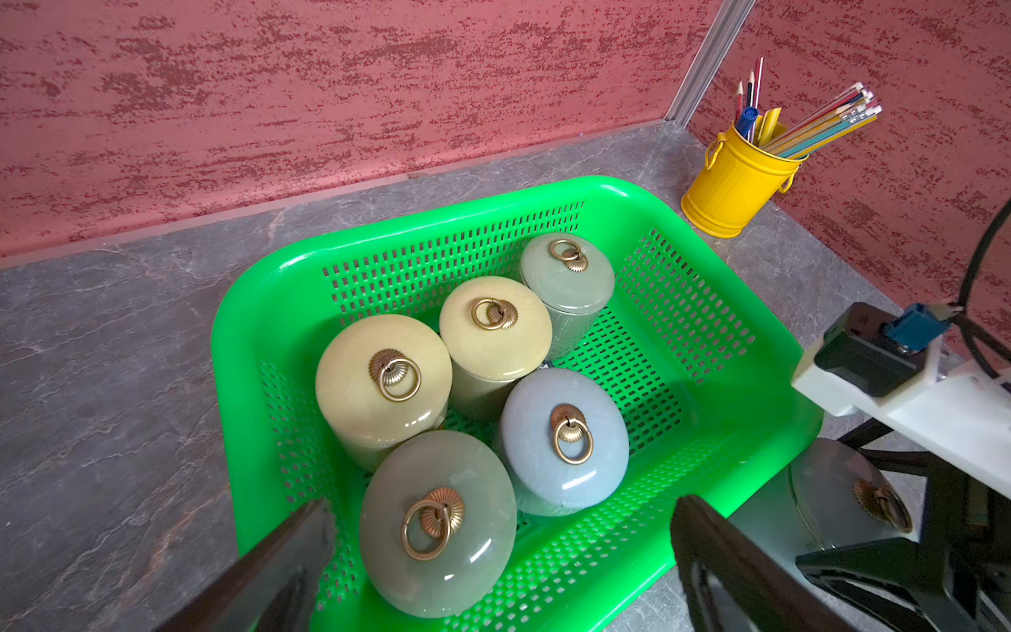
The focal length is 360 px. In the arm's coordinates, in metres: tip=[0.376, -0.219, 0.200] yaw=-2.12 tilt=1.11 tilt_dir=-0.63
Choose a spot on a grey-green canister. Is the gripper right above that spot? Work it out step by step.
Grey-green canister: pixel (436, 524)
Where the gripper would land: (468, 550)
Error right in the image: about -0.017 m
Error up in the image: about 0.010 m
Image right, in the arm's axes = (cos(yaw), sin(yaw)) = (cos(-2.12), sin(-2.12)) = (-0.522, -0.853)
Image up, in the arm's axes = (-sin(yaw), cos(yaw)) = (0.853, -0.522)
Move = error right * image right + error up * image up = -0.017 * (-0.522, -0.853) + 0.010 * (0.853, -0.522) = (0.017, 0.009) m
New position = tip + move = (0.376, -0.219) + (0.017, 0.009) = (0.393, -0.210) m
Length of the move = sqrt(0.017^2 + 0.009^2) = 0.019 m
Lined up (within 0.02 m)? 0.019 < 0.02, so yes
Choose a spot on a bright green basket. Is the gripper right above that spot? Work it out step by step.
Bright green basket: pixel (416, 218)
Where the gripper would land: (468, 550)
Error right in the image: about -0.054 m
Error up in the image: about 0.207 m
Image right, in the arm's axes = (cos(yaw), sin(yaw)) = (cos(-2.12), sin(-2.12)) = (-0.522, -0.853)
Image up, in the arm's axes = (-sin(yaw), cos(yaw)) = (0.853, -0.522)
Move = error right * image right + error up * image up = -0.054 * (-0.522, -0.853) + 0.207 * (0.853, -0.522) = (0.205, -0.062) m
New position = tip + move = (0.376, -0.219) + (0.205, -0.062) = (0.581, -0.281) m
Length of the move = sqrt(0.205^2 + (-0.062)^2) = 0.214 m
Lined up (within 0.02 m)? 0.214 >= 0.02, so no
